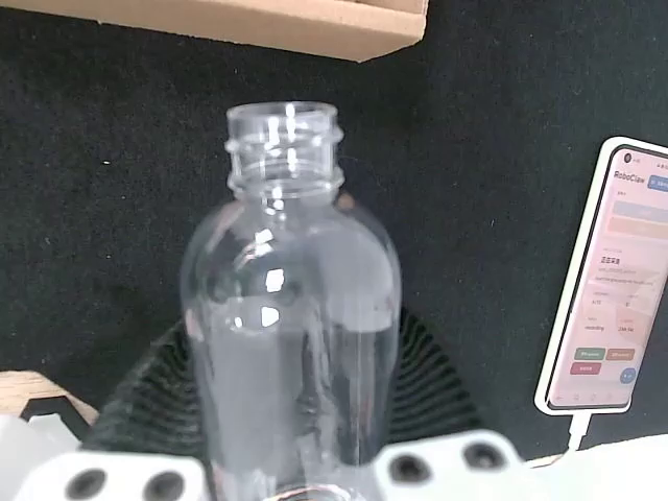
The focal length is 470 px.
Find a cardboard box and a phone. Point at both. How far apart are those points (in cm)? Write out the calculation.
Cardboard box: pixel (358, 30), depth: about 14.3 cm
Phone: pixel (618, 270), depth: about 26.9 cm
Gap across the image: about 17.4 cm
Depth gap = 26.9 - 14.3 = 12.6 cm
Straight-line distance = sqrt(gap across the image^2 + depth gap^2) = sqrt(17.4^2 + 12.6^2) = 21.5 cm
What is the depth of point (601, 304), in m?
0.271
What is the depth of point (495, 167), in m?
0.232
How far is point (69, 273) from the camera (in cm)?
18.9
